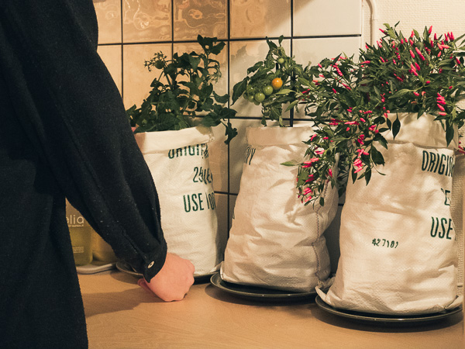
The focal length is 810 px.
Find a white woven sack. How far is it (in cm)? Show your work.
Pixel: (401, 228)
Opposite edges: (382, 313), (425, 115)
Span in pixels = sqrt((425 - 382)**2 + (313 - 115)**2) = 203 px
True span ~ 31.0 cm
Depth = focal length * true span / span in pixels = 810 * 31.0 / 203 = 123.7 cm
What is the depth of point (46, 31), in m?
1.008
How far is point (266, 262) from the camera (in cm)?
135.2
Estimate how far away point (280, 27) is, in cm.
149.8
